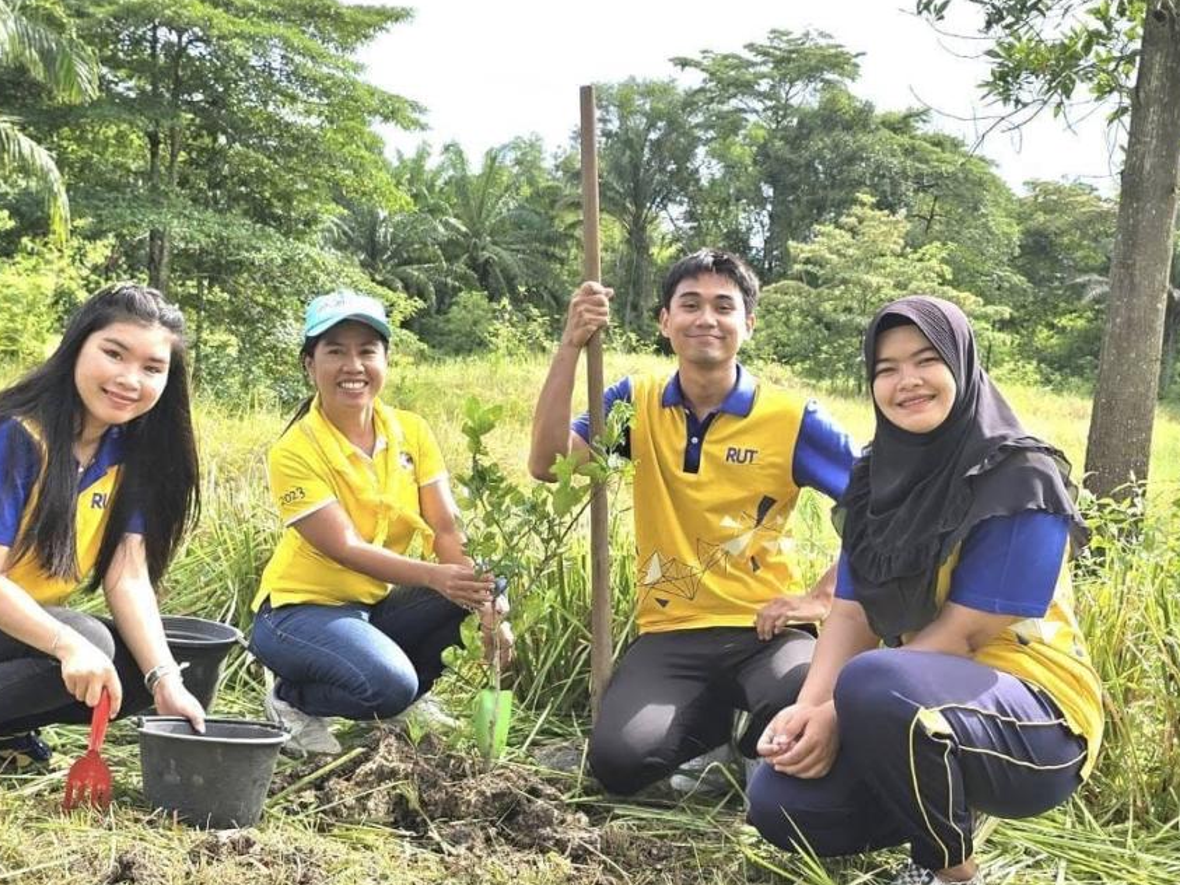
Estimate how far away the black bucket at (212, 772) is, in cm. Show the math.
Edge pixels: (138, 740), (286, 740)
Real size ≈ 29.6 cm
Size in the image = 286 - 138 = 148 px
Focal length ≈ 1270 px
Depth = focal length * real size / size in the image = 1270 * 29.6 / 148 = 254.0 cm
